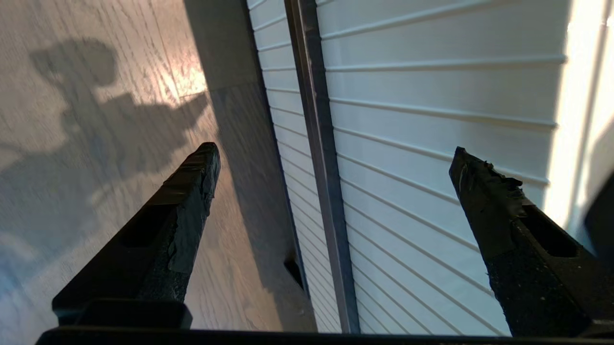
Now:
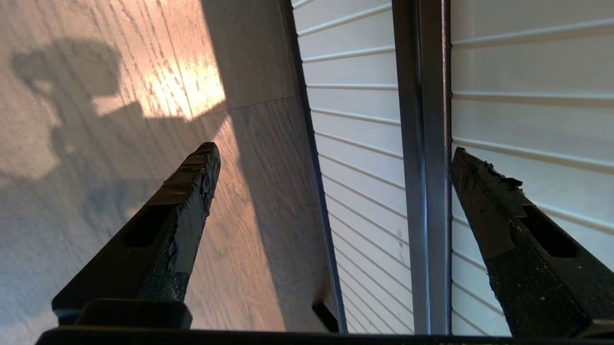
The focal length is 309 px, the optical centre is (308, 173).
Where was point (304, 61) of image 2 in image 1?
[259, 51]
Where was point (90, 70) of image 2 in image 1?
[97, 57]
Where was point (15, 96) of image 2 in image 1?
[40, 76]
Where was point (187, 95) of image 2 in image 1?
[174, 78]
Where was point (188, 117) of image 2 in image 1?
[175, 96]
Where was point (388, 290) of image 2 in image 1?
[317, 221]
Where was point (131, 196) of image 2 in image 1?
[129, 159]
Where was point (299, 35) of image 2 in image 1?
[254, 31]
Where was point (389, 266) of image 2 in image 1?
[315, 202]
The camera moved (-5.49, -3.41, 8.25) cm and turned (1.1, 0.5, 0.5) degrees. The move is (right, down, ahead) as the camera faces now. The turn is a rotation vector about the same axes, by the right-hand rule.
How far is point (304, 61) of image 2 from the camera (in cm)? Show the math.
Match in image 1: (259, 51)
Lens distortion: small
Corrected for the turn = (259, 51) rotated by (-1.1, -0.5, -0.5) degrees = (256, 58)
Disparity in x = 256 − 304 = -48 px
Pixels from centre = 256 − 308 = -52 px
Depth = (focal length × move right − pixels from centre × move ahead) / disparity = (309 × (-5.49) − (-52) × 8.25) / (-48) = (-1696.41 − (-429)) / (-48) = -1267.41 / (-48) = 26.4 cm
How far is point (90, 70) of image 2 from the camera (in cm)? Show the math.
Match in image 1: (97, 57)
Lens distortion: small
Corrected for the turn = (97, 57) rotated by (-1.1, -0.5, -0.5) degrees = (94, 65)
Disparity in y = 65 − 70 = -5 px, too small to triangulate
Depth ≈ 29.0 cm
